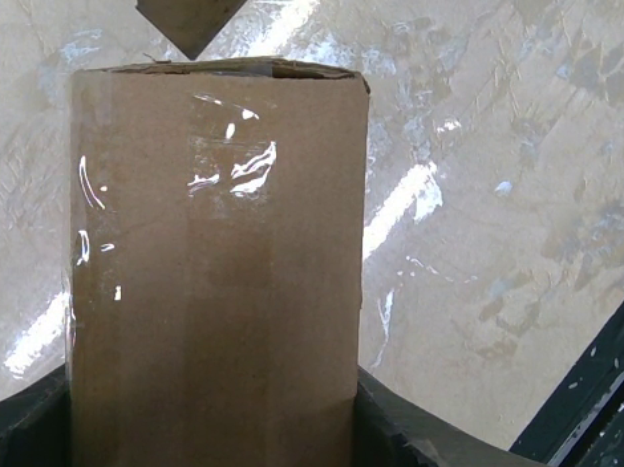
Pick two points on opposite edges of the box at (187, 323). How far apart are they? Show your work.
Real size ≈ 5.9 cm
Edge pixels: (71, 321), (358, 326)
Size in pixels = √((358 − 71)² + (326 − 321)²) = 287 px
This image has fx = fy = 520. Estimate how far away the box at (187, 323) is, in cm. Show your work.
Depth = focal length × real size ÷ size in pixels = 520 × 5.9 ÷ 287 = 10.7 cm
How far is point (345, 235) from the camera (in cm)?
10.7
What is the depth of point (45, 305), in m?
0.28
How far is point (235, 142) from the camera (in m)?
0.10
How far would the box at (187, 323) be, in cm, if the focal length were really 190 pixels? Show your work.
Depth = focal length × real size ÷ size in pixels = 190 × 5.9 ÷ 287 = 3.9 cm
